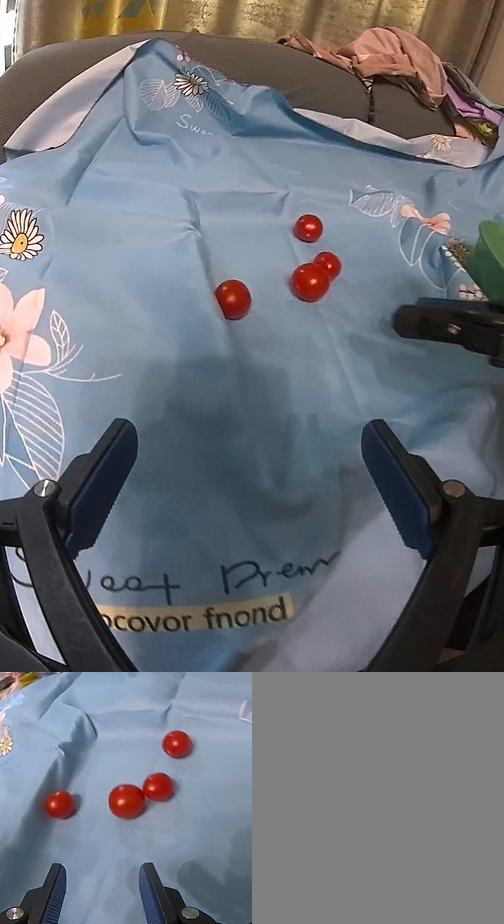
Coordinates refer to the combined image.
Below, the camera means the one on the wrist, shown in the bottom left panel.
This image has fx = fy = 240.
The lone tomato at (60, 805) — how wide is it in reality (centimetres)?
3.1
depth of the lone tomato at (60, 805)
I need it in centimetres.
22.6
